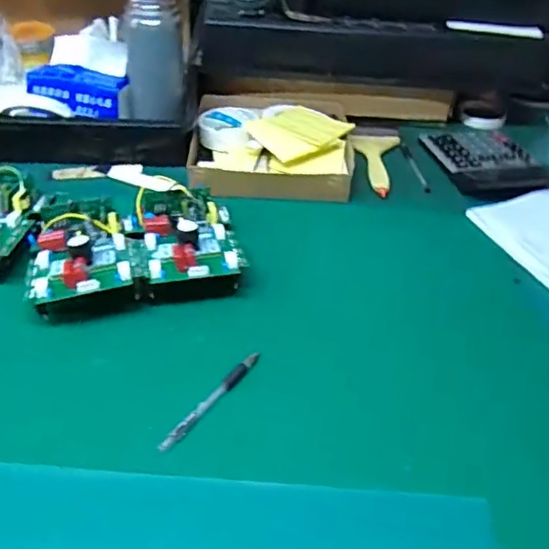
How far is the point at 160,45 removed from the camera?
2.447 ft

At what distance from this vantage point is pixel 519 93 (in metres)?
0.890

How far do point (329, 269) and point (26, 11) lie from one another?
25.39 inches

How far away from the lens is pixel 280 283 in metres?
0.657

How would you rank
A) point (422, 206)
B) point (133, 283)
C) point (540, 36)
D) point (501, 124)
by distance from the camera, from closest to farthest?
point (133, 283), point (422, 206), point (540, 36), point (501, 124)

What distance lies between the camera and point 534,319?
62.4 cm

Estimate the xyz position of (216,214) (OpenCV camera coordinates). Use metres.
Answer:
(-0.069, -0.071, 0.665)

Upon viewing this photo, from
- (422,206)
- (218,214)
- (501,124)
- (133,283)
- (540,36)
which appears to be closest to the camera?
(133,283)

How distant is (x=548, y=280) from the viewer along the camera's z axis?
2.174 ft

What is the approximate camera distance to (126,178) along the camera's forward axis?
2.567 ft

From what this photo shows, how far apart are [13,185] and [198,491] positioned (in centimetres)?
43.0

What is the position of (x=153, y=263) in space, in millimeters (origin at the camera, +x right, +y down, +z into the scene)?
(-123, -11, 572)

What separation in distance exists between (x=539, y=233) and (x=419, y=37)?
0.361m

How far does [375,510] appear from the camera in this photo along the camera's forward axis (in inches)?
19.57

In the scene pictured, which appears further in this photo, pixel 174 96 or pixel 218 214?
pixel 174 96

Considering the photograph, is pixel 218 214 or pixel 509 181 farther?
pixel 509 181

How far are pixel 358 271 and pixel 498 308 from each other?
0.159 meters

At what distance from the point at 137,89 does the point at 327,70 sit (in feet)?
0.966

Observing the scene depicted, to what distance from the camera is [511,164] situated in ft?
2.726

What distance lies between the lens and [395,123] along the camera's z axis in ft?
2.998

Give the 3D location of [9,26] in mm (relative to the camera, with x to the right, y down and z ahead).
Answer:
(-409, -384, 854)

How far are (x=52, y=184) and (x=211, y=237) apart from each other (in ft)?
0.869

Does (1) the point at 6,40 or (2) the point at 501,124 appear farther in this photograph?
(2) the point at 501,124
